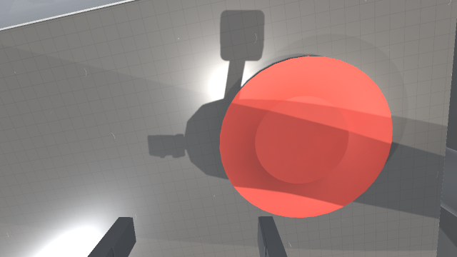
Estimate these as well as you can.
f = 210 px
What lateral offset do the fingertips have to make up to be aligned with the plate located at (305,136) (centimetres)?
Estimate: 10.9cm to the right.
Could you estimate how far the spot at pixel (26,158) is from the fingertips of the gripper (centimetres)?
The fingertips are 27.0cm from the spot at pixel (26,158).
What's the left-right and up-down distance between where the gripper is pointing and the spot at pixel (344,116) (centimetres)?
14.9cm to the right and 4.6cm up to line up with the spot at pixel (344,116).
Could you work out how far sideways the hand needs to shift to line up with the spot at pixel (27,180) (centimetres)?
Best guess: 23.9cm to the left.
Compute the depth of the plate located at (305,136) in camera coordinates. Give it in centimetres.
24.4cm.
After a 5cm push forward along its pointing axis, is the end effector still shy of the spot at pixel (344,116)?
Yes
